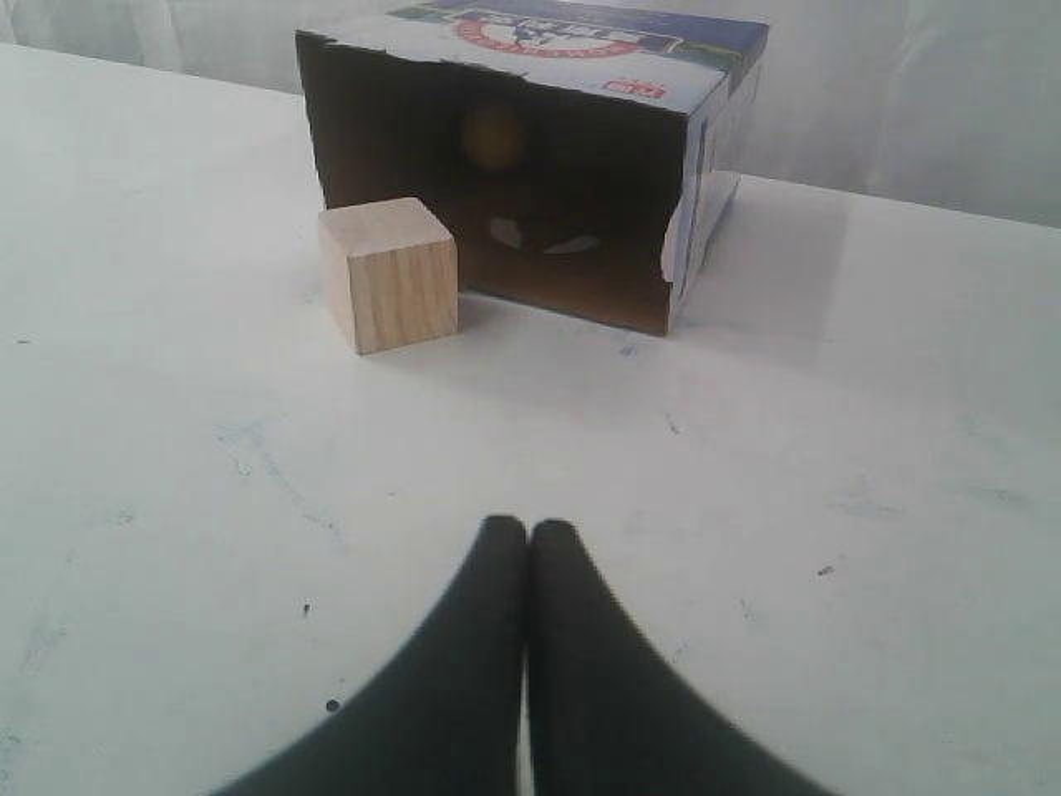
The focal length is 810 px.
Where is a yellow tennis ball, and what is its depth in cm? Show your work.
Pixel: (494, 136)
Edges: (495, 103), (495, 171)
Apparent span = 171 - 103 = 68 px
Physical span ≈ 3.7 cm
Depth = focal length × physical span / apparent span = 810 × 3.7 / 68 = 44.1 cm
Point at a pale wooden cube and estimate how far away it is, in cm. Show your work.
Pixel: (388, 252)
Edges: (380, 203), (402, 346)
Apparent span = √((402 - 380)² + (346 - 203)²) = 145 px
Physical span ≈ 8.2 cm
Depth = focal length × physical span / apparent span = 810 × 8.2 / 145 = 45.8 cm
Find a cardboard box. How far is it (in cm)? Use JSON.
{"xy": [635, 100], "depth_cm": 41.2}
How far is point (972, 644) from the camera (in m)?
0.308
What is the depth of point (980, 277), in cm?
55.7
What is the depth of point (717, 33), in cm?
54.4
